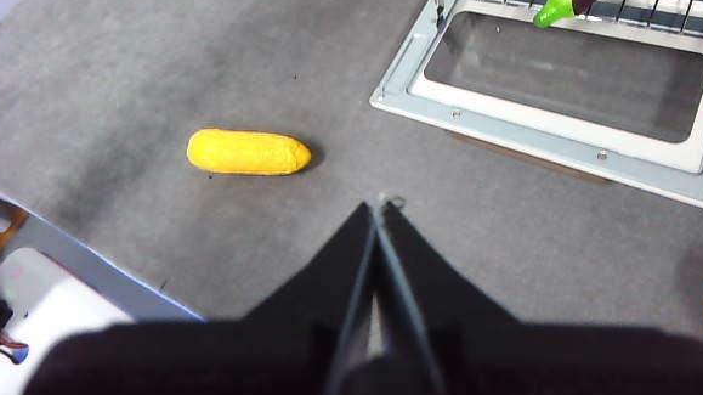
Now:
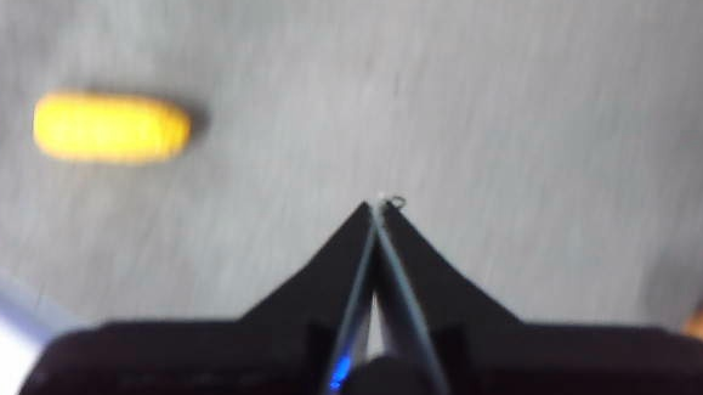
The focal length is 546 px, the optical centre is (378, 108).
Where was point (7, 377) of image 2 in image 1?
hidden
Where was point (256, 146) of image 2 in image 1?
[359, 172]
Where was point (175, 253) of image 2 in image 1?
[285, 252]
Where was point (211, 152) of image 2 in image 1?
[322, 177]
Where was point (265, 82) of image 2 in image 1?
[368, 127]
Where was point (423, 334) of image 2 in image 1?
on the gripper
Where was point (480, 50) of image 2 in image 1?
[535, 107]
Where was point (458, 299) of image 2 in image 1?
on the gripper
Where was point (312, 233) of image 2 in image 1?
hidden
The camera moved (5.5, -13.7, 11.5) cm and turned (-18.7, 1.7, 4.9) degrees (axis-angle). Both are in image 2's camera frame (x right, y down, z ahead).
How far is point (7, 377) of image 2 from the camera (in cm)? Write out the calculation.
Match in image 1: hidden, so can't triangulate
Depth ≈ 43.6 cm
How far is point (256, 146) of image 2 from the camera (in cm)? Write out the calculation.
Match in image 1: (359, 172)
Lens distortion: small
Without the rotation = (359, 172) rotated by (18.7, -1.7, -4.9) degrees = (340, -6)
Parallax in y = -6 − 146 = -152 px
Pixels from centre = -6 − 108 = -114 px
Depth = (focal length × move down − pixels from centre × move ahead) ÷ parallax = (546 × (-13.7) − (-114) × 11.5) ÷ (-152) = (-7480.2 − (-1311)) ÷ (-152) = -6169.2 ÷ (-152) = 40.6 cm
